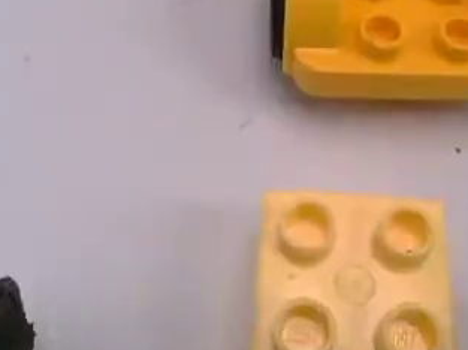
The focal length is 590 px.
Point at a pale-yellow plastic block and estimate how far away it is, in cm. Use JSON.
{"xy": [353, 337], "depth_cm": 8.9}
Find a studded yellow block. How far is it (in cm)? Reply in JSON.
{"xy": [420, 0], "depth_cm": 12.7}
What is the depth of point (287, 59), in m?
0.122
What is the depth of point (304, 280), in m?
0.094
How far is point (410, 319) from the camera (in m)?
0.091
